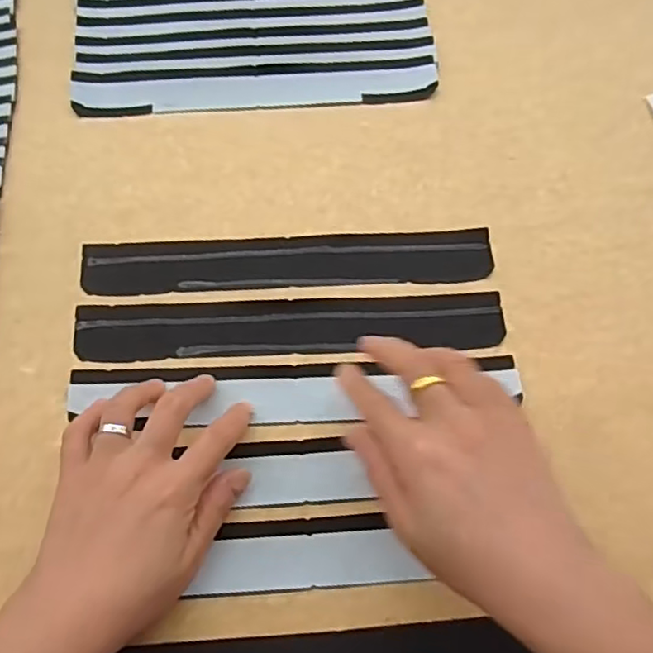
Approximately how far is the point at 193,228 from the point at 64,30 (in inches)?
7.45

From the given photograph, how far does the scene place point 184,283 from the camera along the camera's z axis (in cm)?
39.6

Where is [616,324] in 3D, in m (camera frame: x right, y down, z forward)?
(0.178, -0.001, 0.403)

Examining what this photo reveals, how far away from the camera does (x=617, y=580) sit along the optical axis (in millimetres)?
266

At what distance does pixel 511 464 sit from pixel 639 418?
143 millimetres

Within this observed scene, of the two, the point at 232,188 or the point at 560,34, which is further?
the point at 560,34

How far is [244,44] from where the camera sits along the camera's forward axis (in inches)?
18.55

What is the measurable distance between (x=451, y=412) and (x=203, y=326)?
166mm

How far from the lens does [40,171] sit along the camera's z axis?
0.415 m

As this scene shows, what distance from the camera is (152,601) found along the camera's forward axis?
11.20 inches

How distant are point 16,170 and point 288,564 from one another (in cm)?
30.7

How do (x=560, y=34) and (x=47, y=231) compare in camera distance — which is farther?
(x=560, y=34)

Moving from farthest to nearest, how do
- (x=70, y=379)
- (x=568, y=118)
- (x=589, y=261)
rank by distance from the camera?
(x=568, y=118) → (x=589, y=261) → (x=70, y=379)

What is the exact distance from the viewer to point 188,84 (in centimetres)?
45.5

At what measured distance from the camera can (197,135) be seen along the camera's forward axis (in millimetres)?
443

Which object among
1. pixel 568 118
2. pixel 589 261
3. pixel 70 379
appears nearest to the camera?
pixel 70 379

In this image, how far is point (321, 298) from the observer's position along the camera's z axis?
1.315 ft

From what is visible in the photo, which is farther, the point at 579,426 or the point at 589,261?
the point at 589,261

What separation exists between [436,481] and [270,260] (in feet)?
0.616

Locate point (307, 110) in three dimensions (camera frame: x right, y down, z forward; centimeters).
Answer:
(-1.4, -15.3, 45.1)

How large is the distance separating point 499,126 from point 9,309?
349 millimetres

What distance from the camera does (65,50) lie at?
1.476 feet

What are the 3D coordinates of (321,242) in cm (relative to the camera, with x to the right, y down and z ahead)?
(-0.4, -5.5, 41.5)
